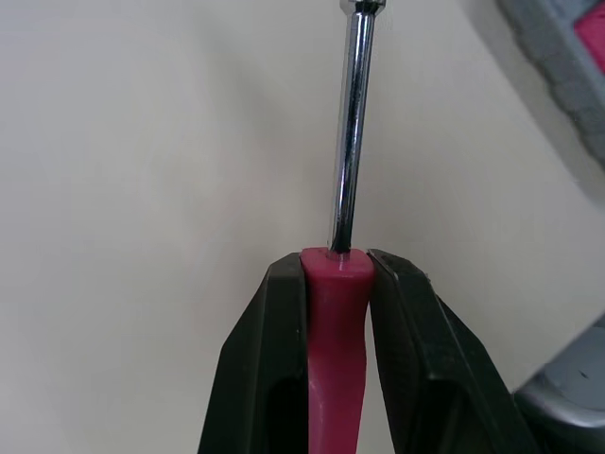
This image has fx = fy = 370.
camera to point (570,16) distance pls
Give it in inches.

5.4

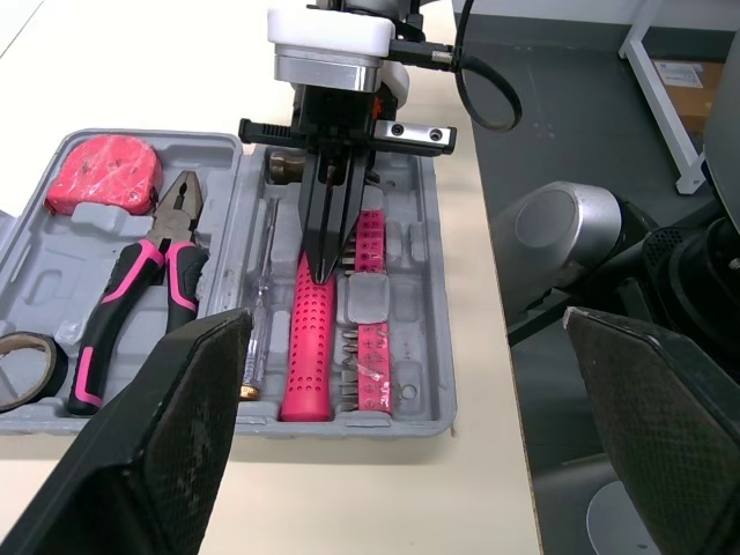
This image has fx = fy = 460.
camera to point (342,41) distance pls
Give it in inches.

6.3

